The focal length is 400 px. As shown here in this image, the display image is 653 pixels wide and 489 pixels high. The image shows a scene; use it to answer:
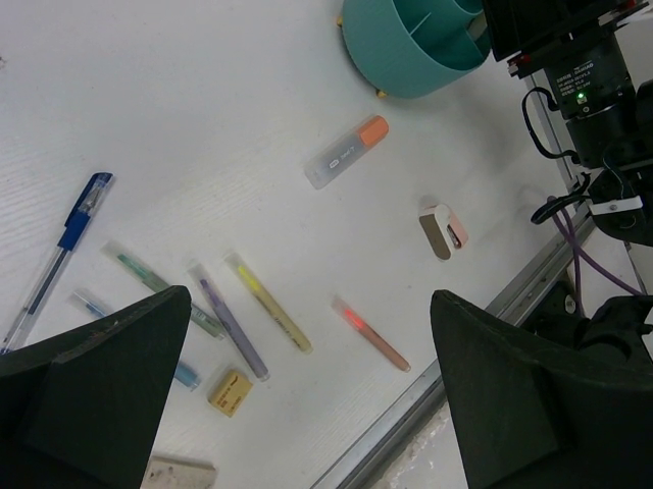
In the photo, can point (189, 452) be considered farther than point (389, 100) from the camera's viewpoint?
No

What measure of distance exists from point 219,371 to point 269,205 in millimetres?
155

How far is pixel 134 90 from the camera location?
1.057ft

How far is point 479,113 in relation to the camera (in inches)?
21.17

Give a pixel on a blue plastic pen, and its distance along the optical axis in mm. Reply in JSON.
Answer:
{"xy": [61, 250], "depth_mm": 287}

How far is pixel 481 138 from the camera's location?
536 millimetres

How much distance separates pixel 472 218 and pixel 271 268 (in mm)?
288

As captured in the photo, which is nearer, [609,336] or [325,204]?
[325,204]

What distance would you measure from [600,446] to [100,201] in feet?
1.09

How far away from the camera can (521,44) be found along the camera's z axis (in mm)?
347

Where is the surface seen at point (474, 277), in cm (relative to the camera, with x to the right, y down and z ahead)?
(19.5, 3.5, 51.0)

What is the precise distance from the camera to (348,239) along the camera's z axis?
16.37 inches

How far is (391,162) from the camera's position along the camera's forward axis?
453mm

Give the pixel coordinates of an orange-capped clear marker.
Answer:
[347, 153]

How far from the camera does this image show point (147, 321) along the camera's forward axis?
0.12m

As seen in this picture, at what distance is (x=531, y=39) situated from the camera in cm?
34.0

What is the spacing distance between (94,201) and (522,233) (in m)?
0.53

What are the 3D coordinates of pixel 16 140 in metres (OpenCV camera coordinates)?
(-0.218, -0.079, 0.281)

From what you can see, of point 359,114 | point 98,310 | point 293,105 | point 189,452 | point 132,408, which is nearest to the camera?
point 132,408
